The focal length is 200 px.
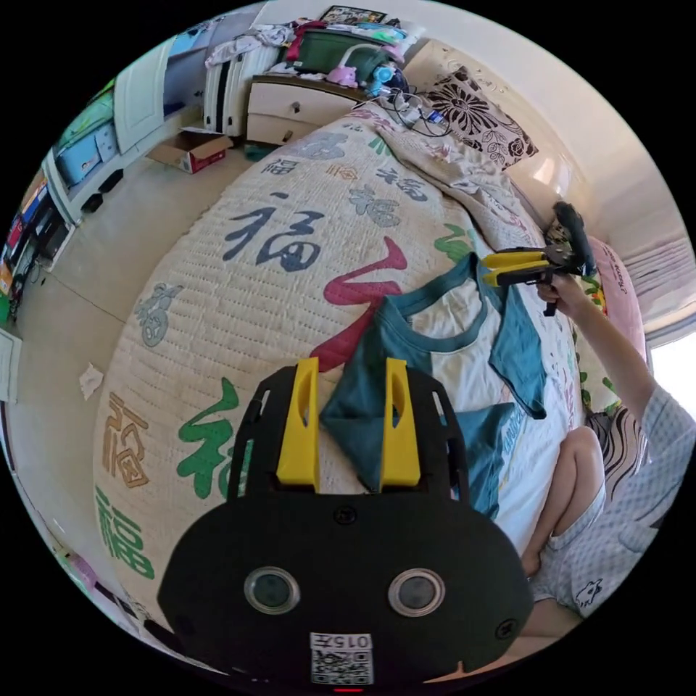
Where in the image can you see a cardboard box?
(190, 148)

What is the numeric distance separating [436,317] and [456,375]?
0.250ft

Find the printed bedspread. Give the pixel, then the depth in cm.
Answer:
(239, 290), 18.0 cm

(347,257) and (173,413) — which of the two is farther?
(347,257)

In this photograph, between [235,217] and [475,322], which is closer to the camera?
[235,217]

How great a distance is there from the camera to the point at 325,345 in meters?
0.20

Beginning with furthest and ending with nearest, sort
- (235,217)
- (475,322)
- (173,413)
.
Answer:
(475,322) > (235,217) > (173,413)

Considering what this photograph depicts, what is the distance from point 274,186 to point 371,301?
225 millimetres

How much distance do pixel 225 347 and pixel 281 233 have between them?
0.15 metres

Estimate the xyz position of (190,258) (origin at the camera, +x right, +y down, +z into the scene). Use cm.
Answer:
(-18.2, -10.9, 17.1)

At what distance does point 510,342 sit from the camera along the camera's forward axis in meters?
0.30

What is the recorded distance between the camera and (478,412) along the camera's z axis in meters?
0.24

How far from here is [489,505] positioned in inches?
8.62

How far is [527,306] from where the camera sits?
15.94 inches

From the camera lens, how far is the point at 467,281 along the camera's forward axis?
0.901 ft

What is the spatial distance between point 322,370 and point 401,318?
10.1cm

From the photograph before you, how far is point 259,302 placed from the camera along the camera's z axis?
18.4 cm

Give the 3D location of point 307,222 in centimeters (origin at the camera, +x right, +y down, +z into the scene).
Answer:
(-5.7, -16.8, 22.3)

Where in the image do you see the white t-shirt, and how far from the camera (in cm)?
(456,351), 23.6 cm

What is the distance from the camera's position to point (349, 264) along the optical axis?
0.748ft

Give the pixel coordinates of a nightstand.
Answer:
[290, 108]
